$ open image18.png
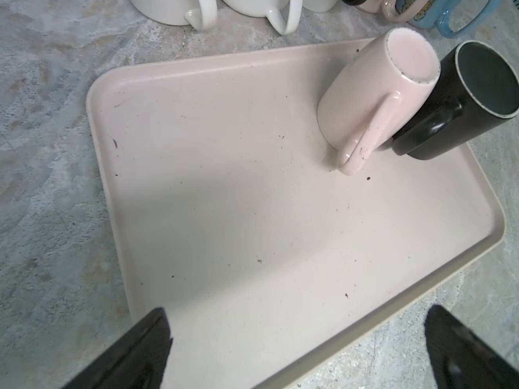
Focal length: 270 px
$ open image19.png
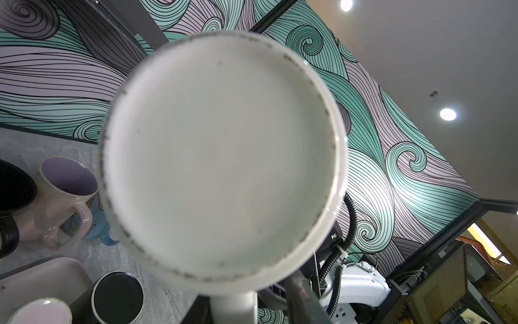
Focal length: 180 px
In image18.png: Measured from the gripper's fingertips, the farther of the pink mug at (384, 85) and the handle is the handle.
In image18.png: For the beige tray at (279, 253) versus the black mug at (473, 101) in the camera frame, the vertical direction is down.
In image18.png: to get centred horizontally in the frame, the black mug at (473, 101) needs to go left.
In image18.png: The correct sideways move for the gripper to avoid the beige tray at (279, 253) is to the right.
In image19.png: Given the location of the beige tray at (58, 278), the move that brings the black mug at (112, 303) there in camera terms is 0.129 m left, 0.005 m up and 0.048 m forward.
